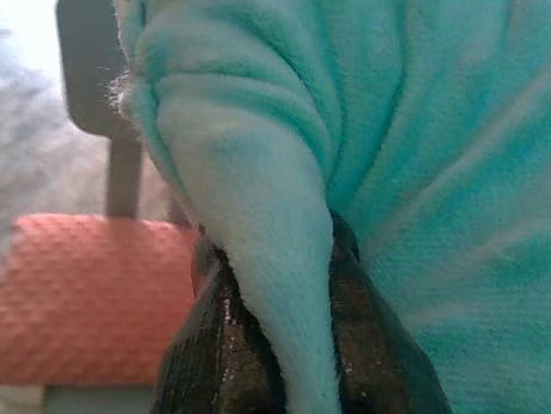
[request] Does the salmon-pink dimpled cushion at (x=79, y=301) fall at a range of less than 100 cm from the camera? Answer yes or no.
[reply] yes
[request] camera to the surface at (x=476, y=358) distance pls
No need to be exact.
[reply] roughly 9 cm
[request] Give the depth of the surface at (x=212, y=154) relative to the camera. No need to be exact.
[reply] roughly 7 cm
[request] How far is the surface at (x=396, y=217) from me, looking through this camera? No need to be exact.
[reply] roughly 10 cm
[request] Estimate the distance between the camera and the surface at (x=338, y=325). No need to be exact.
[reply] roughly 6 cm
